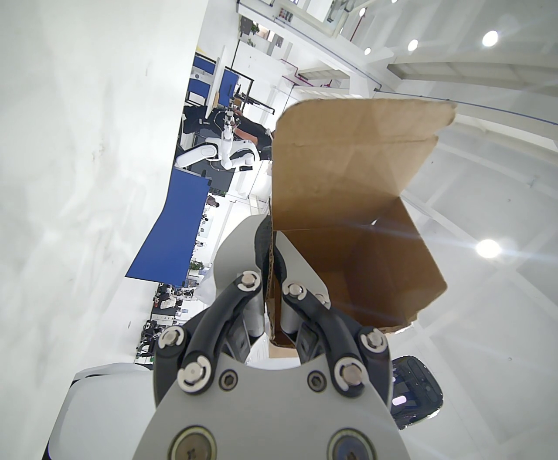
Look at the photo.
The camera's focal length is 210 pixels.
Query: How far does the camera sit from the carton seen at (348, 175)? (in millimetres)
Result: 141 millimetres, roughly.
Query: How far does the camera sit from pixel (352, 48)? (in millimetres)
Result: The depth is 5536 millimetres.
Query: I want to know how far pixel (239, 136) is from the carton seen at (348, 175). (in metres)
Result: ~2.556 metres
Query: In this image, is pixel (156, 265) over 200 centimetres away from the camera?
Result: No.
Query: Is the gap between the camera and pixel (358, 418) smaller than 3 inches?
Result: Yes.
